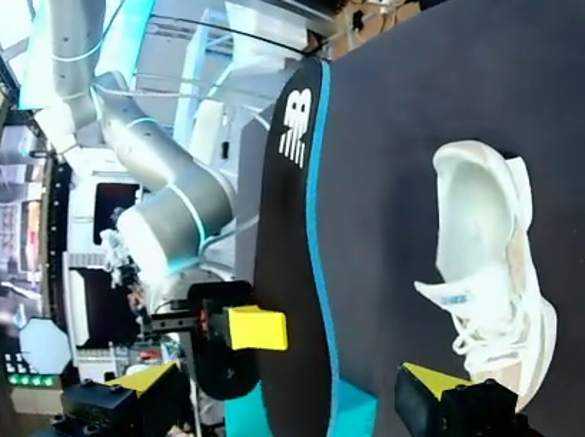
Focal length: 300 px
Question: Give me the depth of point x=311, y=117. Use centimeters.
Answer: 15.7 cm

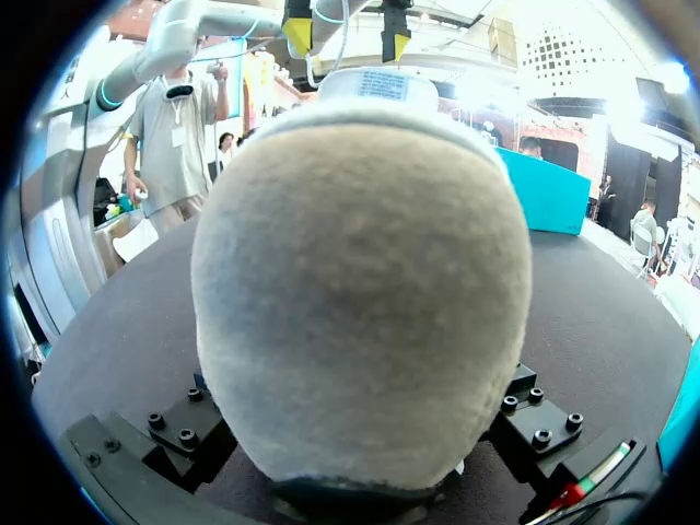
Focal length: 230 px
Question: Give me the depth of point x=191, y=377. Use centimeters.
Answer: 10.7 cm

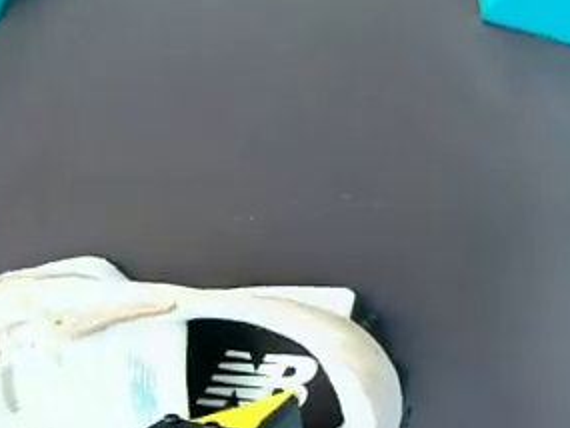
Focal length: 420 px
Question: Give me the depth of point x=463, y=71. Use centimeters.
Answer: 26.1 cm

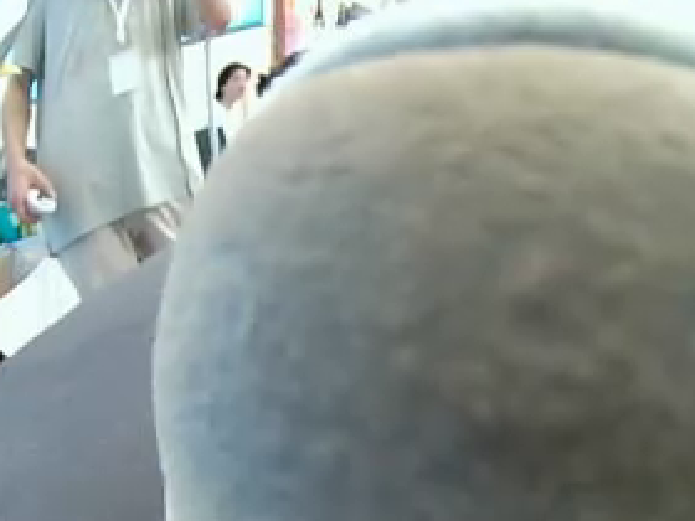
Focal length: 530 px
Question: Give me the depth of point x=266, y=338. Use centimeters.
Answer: 4.3 cm

